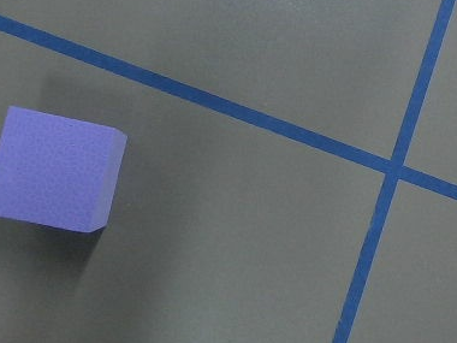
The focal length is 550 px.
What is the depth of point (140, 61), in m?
0.386
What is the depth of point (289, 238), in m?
0.382
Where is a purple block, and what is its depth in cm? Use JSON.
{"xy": [55, 166], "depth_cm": 31.3}
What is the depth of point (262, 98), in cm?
39.3
